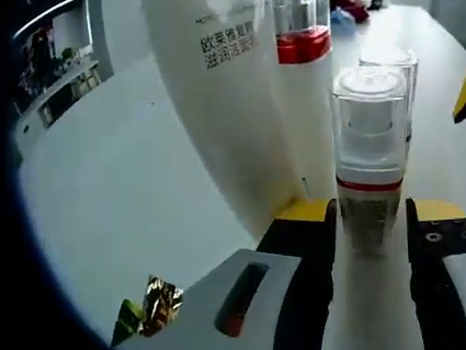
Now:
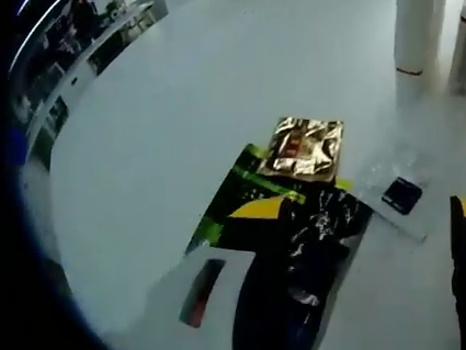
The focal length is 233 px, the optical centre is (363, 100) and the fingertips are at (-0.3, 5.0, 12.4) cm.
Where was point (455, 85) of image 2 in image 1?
[354, 251]
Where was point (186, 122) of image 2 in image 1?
out of view
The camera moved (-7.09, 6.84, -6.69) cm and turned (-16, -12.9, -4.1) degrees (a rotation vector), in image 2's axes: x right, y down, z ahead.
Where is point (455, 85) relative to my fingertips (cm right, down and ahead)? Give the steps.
In image 1: (354, 251)
Lens distortion: too large to triangulate
Depth ≈ 21.5 cm
Right of the camera ≈ 9.0 cm
Down from the camera ≈ -1.5 cm
From the fingertips = (right, down, depth) − fingertips = (9.0, -1.5, 21.5) − (-0.3, 5.0, 12.4) = (9.3, -6.5, 9.1) cm
If I closed now, would that point be between the fingertips? no
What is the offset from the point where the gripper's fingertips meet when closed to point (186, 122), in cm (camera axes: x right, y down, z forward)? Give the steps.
In image 1: out of view, so can't triangulate
Depth ≈ 20.9 cm
Right of the camera ≈ -20.3 cm
Down from the camera ≈ 2.5 cm
From the fingertips = (right, down, depth) − fingertips = (-20.3, 2.5, 20.9) − (-0.3, 5.0, 12.4) = (-20.0, -2.5, 8.5) cm
If I closed now, would that point be between the fingertips? no
